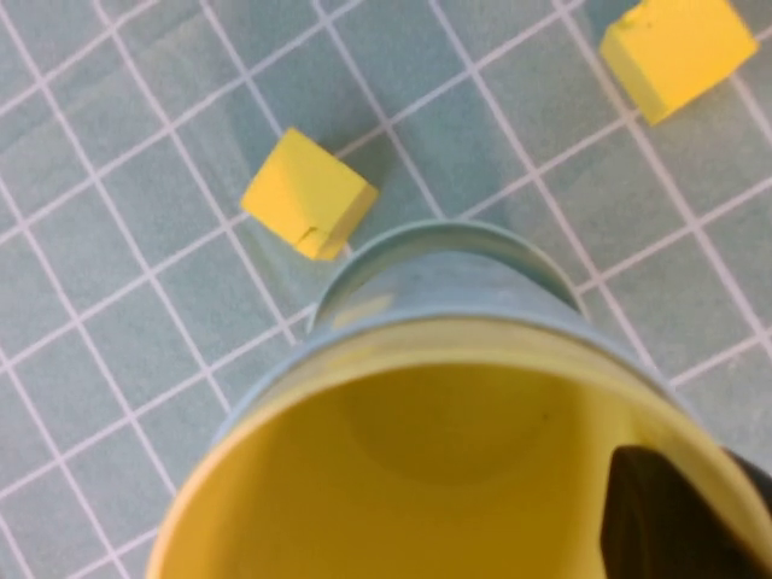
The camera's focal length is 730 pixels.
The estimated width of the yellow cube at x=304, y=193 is 1.7 in.
